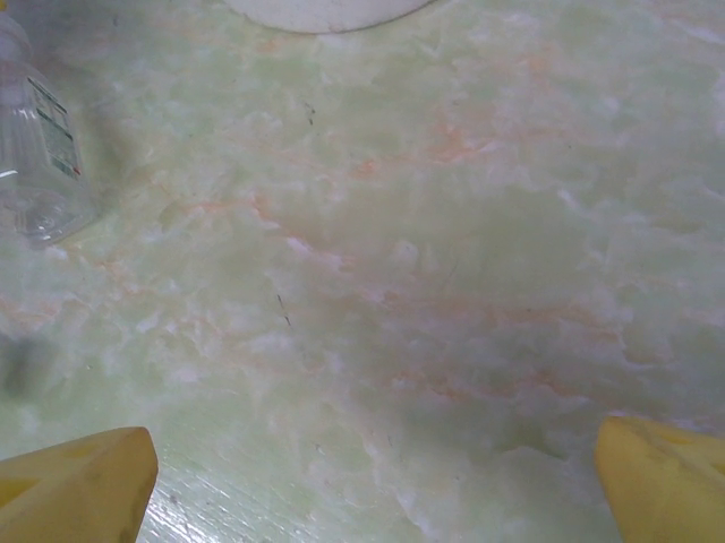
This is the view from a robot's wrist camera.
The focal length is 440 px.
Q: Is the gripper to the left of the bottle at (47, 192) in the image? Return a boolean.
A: false
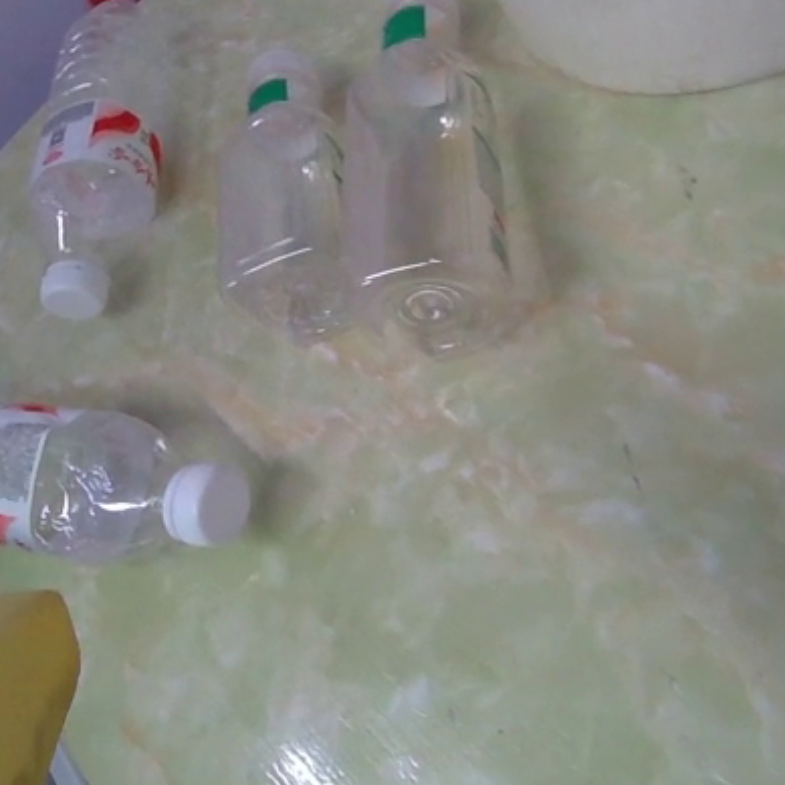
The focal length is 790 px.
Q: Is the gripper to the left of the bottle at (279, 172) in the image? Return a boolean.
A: false
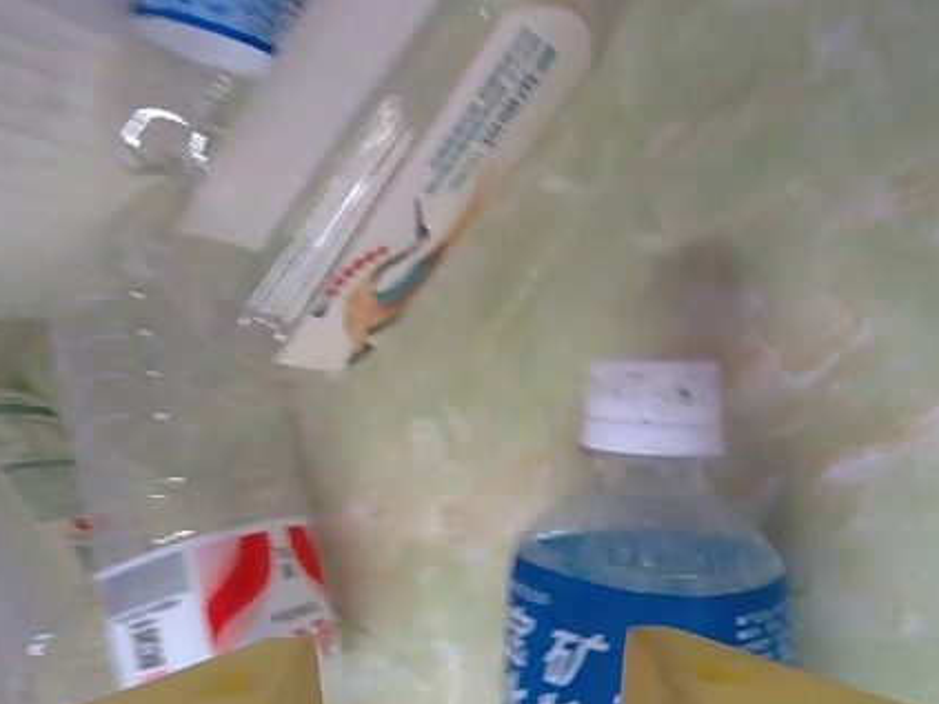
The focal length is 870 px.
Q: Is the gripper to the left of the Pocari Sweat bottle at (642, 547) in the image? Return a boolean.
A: true
